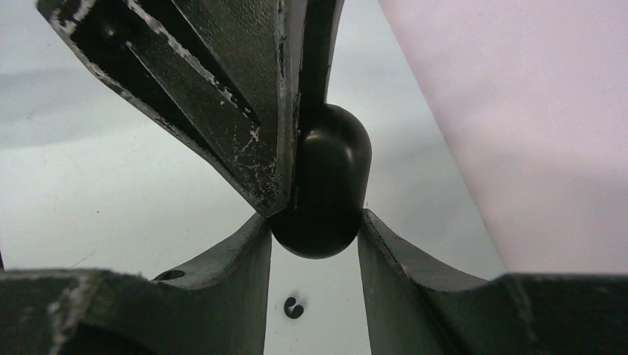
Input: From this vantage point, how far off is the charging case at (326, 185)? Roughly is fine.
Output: It's 121 millimeters away.
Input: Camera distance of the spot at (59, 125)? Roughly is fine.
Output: The camera is 368 millimeters from the spot at (59, 125).
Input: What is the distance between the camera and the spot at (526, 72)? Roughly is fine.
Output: That's 534 millimeters.
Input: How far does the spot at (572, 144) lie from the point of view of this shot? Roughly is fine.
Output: Approximately 503 millimeters.
